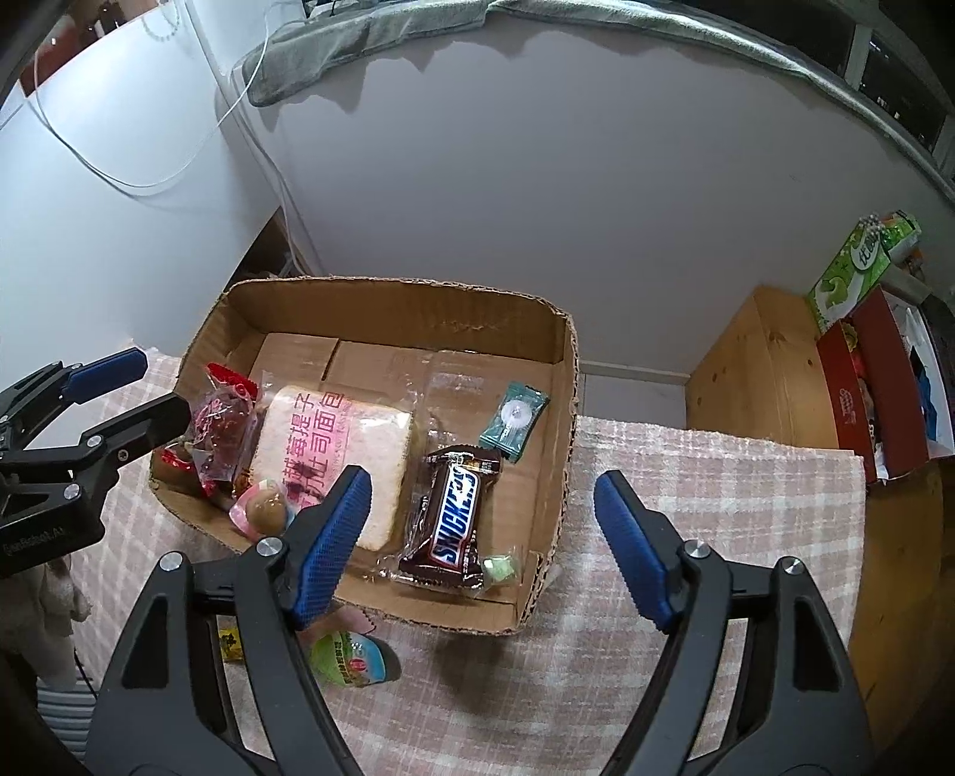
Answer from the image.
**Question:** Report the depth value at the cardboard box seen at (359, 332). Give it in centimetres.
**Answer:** approx. 25.4 cm

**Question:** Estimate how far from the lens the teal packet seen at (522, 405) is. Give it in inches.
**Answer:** approx. 8.8 in

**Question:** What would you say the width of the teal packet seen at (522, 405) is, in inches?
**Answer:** approx. 0.9 in

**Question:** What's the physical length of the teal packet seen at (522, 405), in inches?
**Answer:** approx. 1.7 in

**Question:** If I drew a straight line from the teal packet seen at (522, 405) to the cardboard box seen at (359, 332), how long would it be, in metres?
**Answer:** approx. 0.127 m

